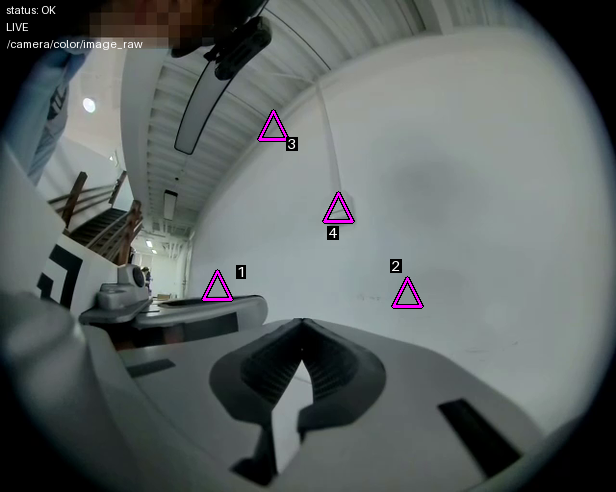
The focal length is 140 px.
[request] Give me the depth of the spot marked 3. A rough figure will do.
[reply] 99 cm from the camera.
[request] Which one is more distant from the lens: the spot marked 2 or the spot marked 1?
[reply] The spot marked 1 is the farther one.
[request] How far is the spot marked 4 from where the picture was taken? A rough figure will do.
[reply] 42 cm, roughly.
